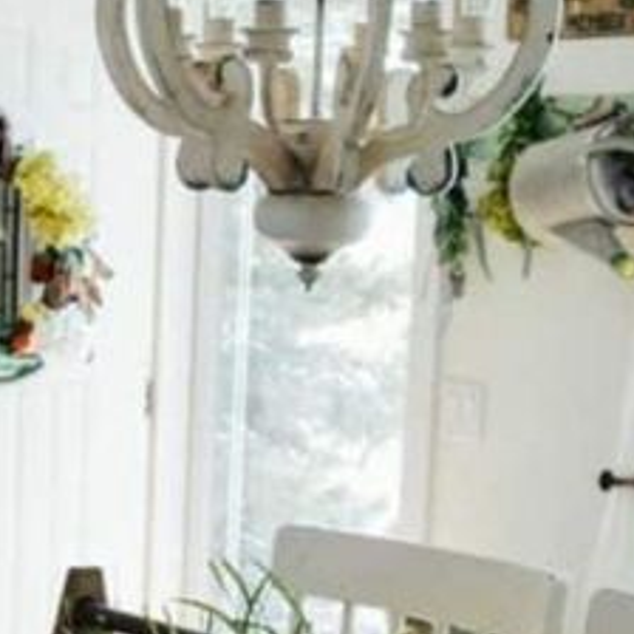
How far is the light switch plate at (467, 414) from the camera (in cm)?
465.2
